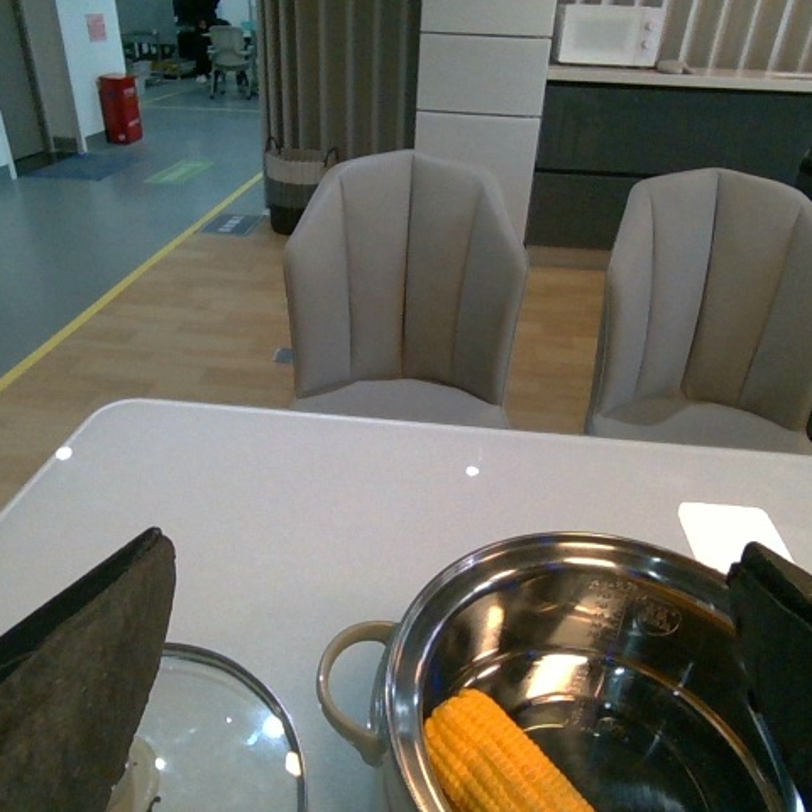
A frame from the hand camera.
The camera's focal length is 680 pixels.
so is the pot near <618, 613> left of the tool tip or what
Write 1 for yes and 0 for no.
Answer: 0
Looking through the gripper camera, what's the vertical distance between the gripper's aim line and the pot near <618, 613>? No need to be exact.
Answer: 240 millimeters down.
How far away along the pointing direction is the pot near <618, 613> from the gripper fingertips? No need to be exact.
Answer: 216 millimeters.
